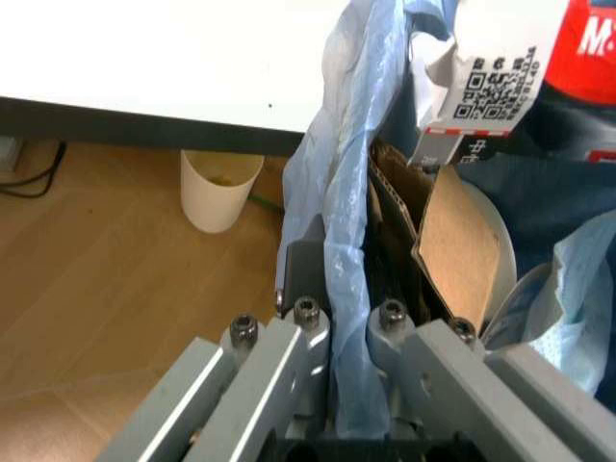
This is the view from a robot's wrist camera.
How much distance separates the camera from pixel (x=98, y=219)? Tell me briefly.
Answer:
Around 87.0 centimetres.
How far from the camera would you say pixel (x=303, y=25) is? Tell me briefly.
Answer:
Looks like 25.5 centimetres.
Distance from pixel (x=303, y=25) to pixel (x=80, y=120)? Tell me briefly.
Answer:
Roughly 17.0 centimetres.
